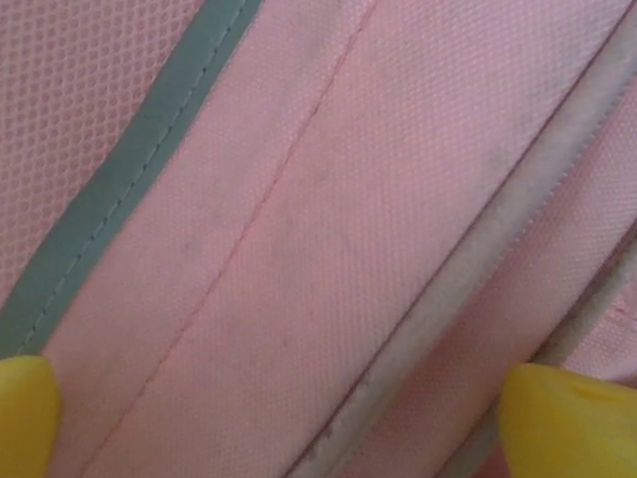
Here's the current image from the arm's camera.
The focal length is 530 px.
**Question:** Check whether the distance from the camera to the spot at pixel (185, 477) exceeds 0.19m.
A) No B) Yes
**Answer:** A

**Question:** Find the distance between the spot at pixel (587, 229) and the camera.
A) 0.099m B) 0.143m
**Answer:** A

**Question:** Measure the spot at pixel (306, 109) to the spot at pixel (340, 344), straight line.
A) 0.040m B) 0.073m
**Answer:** A

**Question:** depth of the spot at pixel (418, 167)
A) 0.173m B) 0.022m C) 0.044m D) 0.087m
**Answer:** D

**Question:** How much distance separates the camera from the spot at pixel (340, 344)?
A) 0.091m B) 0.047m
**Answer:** A

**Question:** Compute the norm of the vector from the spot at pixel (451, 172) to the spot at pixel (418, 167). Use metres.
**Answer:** 0.005m

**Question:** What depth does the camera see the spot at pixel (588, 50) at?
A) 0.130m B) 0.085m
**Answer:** B

